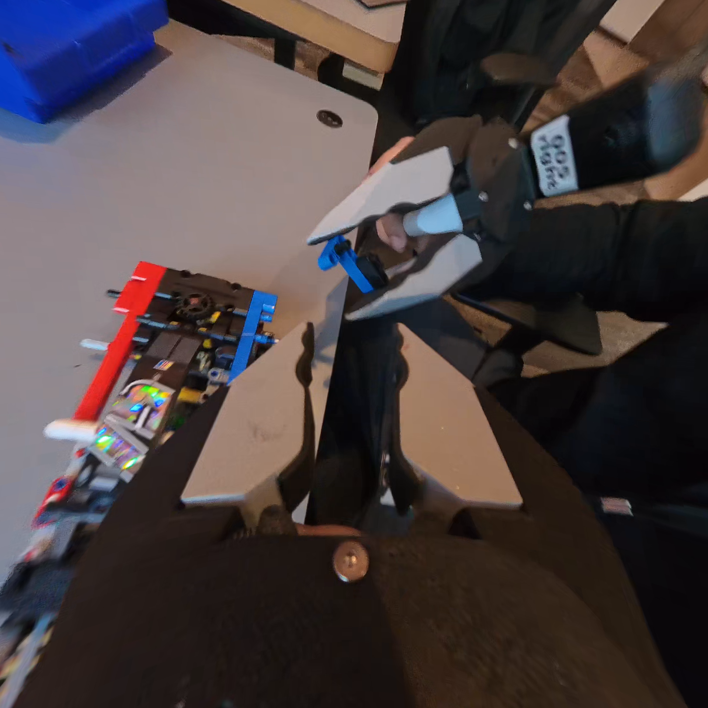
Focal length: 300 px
The spot at 507,194 appears at a camera distance of 19.5 cm.
Along the camera's viewing axis, the spot at 337,639 is 4.2 cm out.
The spot at 647,89 has a depth from the camera of 12.4 cm.
In this image, the depth of the spot at 686,322 is roughly 24.6 cm.
The spot at 691,194 sits 193.7 cm from the camera.
In camera coordinates, the spot at 356,384 has a depth of 43.1 cm.
